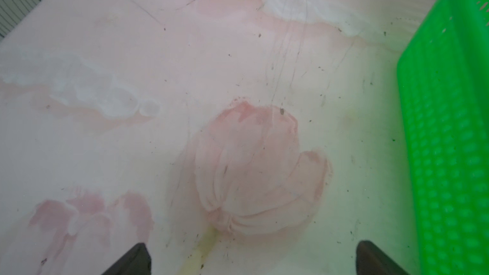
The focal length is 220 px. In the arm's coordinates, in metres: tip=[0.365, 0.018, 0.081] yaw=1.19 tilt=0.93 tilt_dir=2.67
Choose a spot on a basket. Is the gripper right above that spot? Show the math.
Basket: at (482, 63)
Going straight down, the gripper lands at: (243, 251)
Gap right in the picture ≈ 0.119 m
Gap up in the picture ≈ 0.084 m
Picture right, in the arm's axes = (cos(yaw), sin(yaw)) = (cos(1.19), sin(1.19)) = (0.372, 0.928)
Picture up, in the arm's axes = (-sin(yaw), cos(yaw)) = (-0.928, 0.372)
Move = gap right * picture right + gap up * picture up = 0.119 * (0.372, 0.928) + 0.084 * (-0.928, 0.372) = (-0.034, 0.142) m
Target = tip + move = (0.365, 0.018) + (-0.034, 0.142) = (0.331, 0.160) m
Length of the move = sqrt((-0.034)^2 + 0.142^2) = 0.146 m
Lined up (within 0.02 m)? 0.146 >= 0.02, so no
